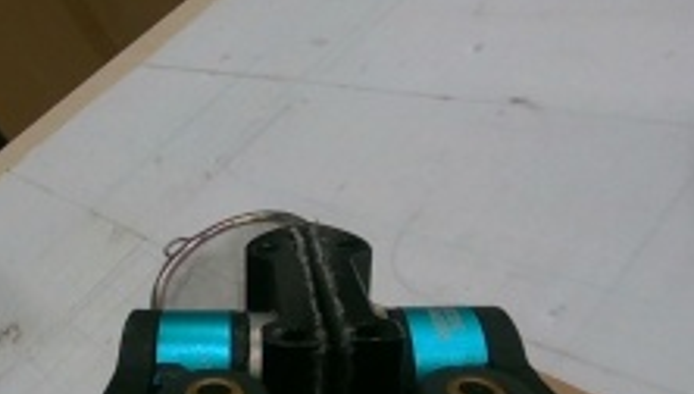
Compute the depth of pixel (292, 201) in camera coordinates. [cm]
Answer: about 30.2 centimetres
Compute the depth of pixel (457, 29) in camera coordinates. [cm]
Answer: about 36.4 centimetres
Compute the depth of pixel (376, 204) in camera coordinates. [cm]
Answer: about 27.9 centimetres
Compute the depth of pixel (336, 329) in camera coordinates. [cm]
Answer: about 7.6 centimetres
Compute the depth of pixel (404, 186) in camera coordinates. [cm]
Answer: about 28.1 centimetres
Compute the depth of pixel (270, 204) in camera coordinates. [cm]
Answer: about 30.5 centimetres
